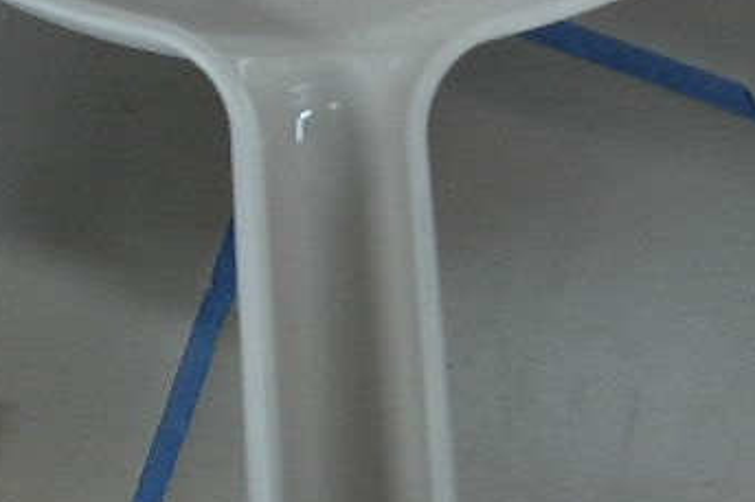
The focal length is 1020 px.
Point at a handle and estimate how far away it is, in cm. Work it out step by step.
Location: (350, 485)
Opposite edges: (246, 414), (445, 405)
Size in the image = sqrt((445 - 246)^2 + (414 - 405)^2) = 199 px
Physical size ≈ 2.8 cm
Distance = focal length * physical size / size in the image = 1020 * 2.8 / 199 = 14.4 cm
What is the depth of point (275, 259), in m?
0.150
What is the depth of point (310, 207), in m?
0.153
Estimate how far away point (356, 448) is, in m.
0.146
